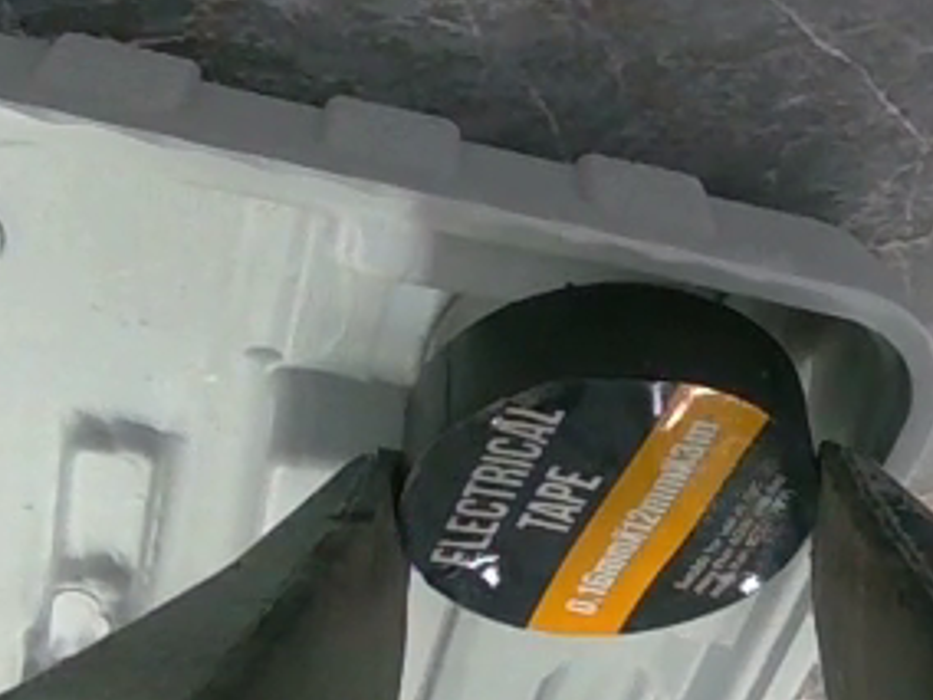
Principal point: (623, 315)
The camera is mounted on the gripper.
quick one: x, y, z of the tape roll from the camera in centimetres? axes x right, y up, z forward. (-0.2, -1.8, 14.2)
